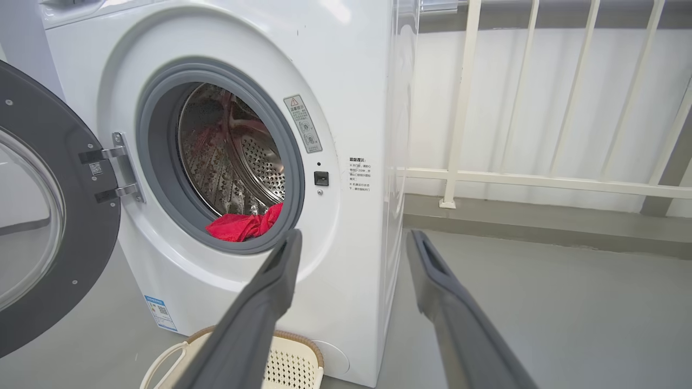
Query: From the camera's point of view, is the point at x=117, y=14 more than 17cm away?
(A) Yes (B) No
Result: A
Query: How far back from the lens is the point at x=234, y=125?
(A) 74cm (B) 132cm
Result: A
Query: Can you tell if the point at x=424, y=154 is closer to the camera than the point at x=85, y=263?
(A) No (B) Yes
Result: A
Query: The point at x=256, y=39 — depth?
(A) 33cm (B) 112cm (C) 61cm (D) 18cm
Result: A
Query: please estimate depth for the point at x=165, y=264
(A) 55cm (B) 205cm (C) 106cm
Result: A
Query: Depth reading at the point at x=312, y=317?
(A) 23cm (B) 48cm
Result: B
